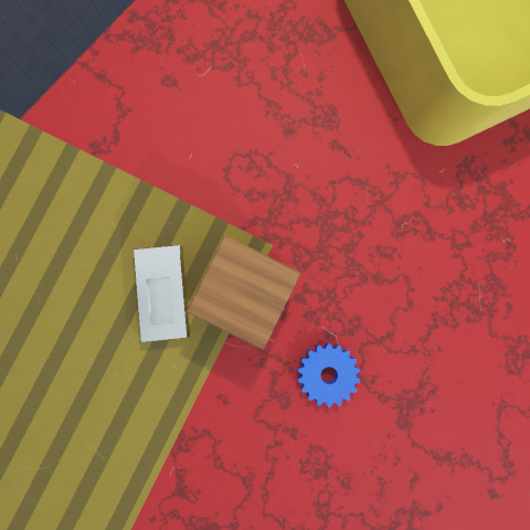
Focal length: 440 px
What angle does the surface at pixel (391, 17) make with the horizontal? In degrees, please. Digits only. 90
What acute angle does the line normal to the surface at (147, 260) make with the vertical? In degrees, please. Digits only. 0
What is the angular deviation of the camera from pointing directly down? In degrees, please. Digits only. 4
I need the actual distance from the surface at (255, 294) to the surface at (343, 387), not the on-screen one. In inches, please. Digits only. 4.0
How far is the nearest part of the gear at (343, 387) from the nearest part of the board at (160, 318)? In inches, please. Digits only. 3.2
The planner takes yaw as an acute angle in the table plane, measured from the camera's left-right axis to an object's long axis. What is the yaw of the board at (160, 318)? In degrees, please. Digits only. 84
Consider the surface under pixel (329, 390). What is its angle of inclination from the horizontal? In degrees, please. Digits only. 1
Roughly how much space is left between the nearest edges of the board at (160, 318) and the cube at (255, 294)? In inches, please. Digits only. 0.3
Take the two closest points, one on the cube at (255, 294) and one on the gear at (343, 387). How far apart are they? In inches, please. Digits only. 1.2
